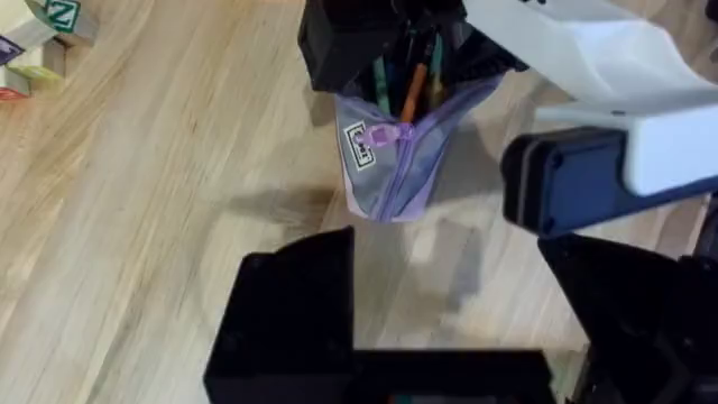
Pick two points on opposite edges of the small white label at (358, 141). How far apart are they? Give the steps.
Actual size ≈ 3.7 cm
Edges: (353, 125), (368, 166)
Apparent size = √((368 − 353)² + (166 − 125)²) = 44 px
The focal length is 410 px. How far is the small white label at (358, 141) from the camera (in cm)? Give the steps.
Distance from the camera = focal length × actual size ÷ apparent size = 410 × 3.7 ÷ 44 = 34.5 cm
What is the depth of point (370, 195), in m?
0.351
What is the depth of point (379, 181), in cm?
34.4
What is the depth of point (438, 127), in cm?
32.5
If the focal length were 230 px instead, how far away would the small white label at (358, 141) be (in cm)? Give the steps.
Distance from the camera = focal length × actual size ÷ apparent size = 230 × 3.7 ÷ 44 = 19.3 cm
